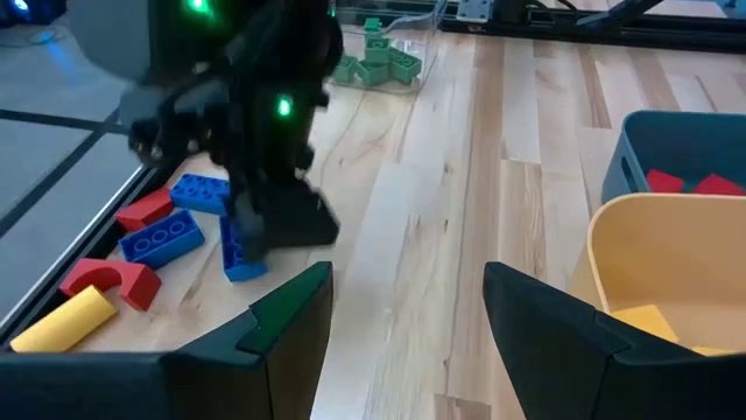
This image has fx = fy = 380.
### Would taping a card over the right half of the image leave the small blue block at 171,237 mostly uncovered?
Yes.

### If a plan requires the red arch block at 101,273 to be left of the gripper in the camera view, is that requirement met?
Yes.

